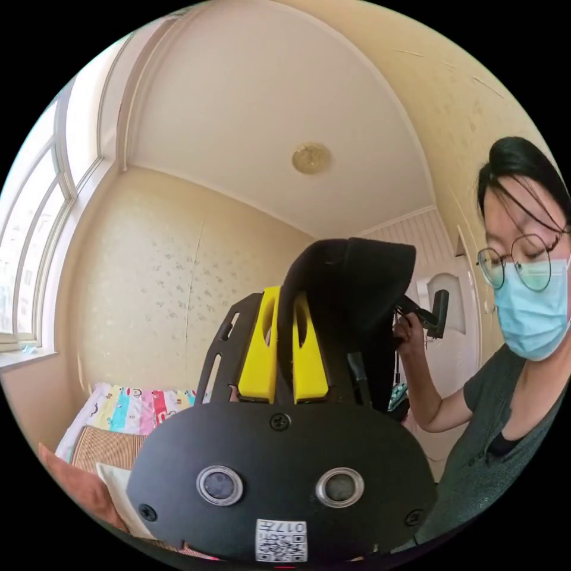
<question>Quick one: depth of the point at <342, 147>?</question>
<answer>The point at <342, 147> appears at a camera distance of 151 centimetres.</answer>
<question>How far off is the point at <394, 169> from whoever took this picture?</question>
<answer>The scene depth at the point at <394, 169> is 162 centimetres.</answer>
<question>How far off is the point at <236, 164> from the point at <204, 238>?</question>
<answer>The point at <204, 238> and the point at <236, 164> are 111 centimetres apart.</answer>
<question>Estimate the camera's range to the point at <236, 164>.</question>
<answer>The point at <236, 164> sits 182 centimetres from the camera.</answer>
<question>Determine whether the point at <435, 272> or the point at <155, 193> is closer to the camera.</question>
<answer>When the point at <435, 272> and the point at <155, 193> are compared by distance to the camera, the closer is the point at <155, 193>.</answer>
